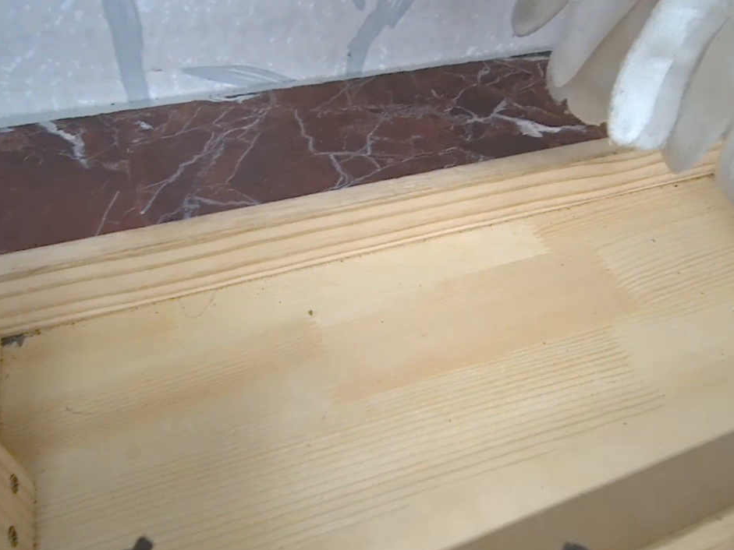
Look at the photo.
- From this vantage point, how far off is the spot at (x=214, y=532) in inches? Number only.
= 10
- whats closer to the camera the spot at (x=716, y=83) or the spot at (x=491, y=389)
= spot at (x=716, y=83)
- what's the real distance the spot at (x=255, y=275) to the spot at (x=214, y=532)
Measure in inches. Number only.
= 6
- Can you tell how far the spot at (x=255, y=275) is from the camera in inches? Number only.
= 13
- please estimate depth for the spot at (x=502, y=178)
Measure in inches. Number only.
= 14
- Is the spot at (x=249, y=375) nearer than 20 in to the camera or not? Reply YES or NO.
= YES.
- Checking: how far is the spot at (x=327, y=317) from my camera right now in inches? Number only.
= 13
